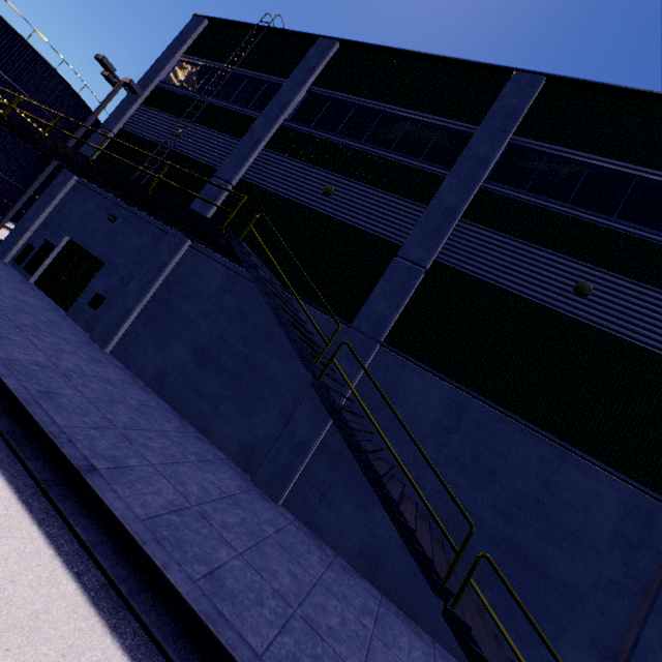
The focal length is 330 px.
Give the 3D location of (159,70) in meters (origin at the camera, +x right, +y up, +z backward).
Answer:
(-8.19, 12.45, -15.84)

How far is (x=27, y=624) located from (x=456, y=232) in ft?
35.8

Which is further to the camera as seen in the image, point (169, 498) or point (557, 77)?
point (557, 77)

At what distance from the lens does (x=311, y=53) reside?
44.2 feet

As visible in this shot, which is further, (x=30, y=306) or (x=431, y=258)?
(x=30, y=306)

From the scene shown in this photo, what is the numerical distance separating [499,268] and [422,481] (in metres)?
5.93

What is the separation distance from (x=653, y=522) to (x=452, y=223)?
8112mm

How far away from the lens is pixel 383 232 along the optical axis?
10.3 m

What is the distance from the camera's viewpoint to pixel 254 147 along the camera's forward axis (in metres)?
12.6

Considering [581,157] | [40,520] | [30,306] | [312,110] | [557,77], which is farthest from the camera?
[312,110]

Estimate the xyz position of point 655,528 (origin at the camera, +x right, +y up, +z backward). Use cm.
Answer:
(650, -395, -664)

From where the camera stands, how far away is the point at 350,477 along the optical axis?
27.3 feet

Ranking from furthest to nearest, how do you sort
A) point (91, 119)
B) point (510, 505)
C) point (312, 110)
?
point (91, 119), point (312, 110), point (510, 505)

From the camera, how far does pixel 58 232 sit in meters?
14.3

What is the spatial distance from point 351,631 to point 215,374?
7091 mm

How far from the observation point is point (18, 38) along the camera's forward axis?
78.9 ft

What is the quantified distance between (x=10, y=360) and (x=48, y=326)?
387 cm

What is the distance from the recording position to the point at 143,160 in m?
14.4

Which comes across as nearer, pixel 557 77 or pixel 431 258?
pixel 431 258

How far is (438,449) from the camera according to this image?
26.4 feet

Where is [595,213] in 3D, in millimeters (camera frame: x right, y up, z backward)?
(7067, 3140, -8852)

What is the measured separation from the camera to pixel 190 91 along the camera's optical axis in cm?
1507

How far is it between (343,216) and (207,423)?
25.3 ft
